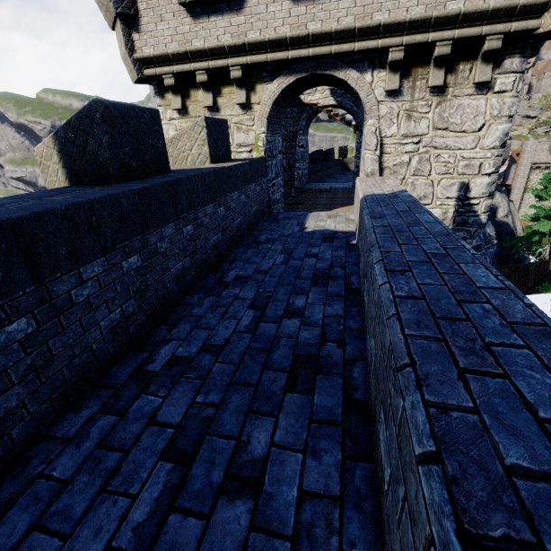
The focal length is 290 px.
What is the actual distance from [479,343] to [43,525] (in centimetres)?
284

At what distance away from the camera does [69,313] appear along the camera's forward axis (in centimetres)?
256

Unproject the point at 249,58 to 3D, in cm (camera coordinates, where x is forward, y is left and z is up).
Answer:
(734, 68, 559)

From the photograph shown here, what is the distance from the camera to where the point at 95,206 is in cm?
276

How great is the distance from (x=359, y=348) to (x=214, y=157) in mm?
5439

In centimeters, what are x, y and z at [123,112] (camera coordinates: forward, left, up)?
(385, 206, 220)

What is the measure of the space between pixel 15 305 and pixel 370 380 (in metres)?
2.88

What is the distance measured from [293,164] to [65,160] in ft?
45.0

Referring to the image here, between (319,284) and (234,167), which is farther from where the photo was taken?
(234,167)

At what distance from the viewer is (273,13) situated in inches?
267

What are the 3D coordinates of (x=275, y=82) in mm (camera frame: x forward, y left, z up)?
(7721, 15, 5239)

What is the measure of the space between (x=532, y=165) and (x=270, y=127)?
44.8 meters

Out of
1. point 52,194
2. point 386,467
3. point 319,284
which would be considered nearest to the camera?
point 386,467

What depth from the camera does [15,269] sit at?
2.11 meters

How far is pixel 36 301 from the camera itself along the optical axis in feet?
7.45

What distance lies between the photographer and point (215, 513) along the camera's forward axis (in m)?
1.81

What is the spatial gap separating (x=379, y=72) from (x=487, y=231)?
5409mm

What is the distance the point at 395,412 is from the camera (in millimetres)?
1440

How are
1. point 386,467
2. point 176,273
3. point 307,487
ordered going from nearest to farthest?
point 386,467 → point 307,487 → point 176,273

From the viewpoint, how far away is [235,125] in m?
8.47

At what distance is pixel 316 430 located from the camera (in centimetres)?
229

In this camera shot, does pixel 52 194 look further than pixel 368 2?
No
